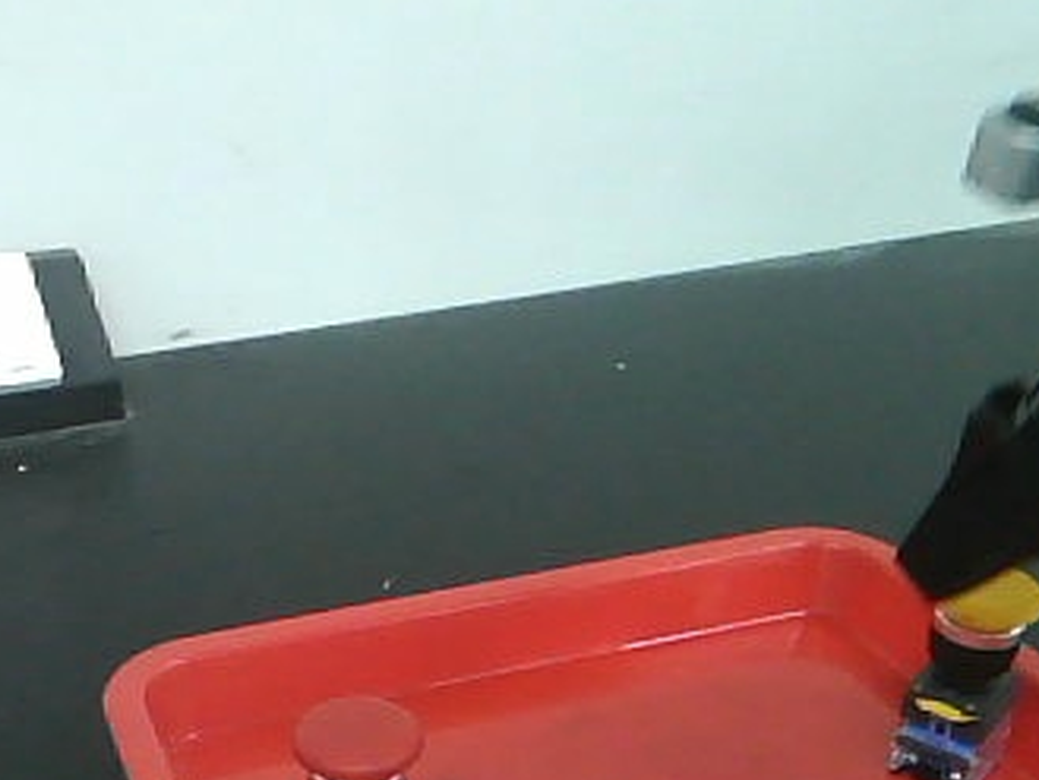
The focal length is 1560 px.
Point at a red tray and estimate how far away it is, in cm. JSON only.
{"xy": [658, 727], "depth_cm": 59.3}
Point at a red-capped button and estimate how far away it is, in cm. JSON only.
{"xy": [355, 743], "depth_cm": 45.2}
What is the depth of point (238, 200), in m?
0.909
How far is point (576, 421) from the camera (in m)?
0.844
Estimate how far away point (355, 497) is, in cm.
76.9
